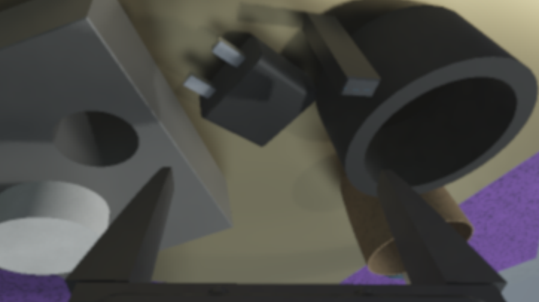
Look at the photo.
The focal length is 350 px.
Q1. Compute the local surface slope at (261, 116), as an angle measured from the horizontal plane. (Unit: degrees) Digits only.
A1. 0

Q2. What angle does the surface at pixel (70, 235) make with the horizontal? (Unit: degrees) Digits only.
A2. 0

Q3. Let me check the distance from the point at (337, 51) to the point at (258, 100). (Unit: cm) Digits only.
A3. 4.5

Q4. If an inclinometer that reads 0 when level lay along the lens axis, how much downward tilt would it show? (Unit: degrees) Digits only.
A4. 41

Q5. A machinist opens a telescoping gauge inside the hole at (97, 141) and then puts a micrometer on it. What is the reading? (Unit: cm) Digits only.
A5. 3.3

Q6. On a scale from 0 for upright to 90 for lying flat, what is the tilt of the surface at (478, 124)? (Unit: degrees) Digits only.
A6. 0

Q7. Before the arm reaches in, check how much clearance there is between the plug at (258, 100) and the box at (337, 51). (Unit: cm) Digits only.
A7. 1.5

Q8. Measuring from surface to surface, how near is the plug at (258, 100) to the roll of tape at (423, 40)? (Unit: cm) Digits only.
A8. 0.8

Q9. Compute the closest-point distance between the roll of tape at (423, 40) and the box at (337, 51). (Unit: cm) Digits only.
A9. 1.2

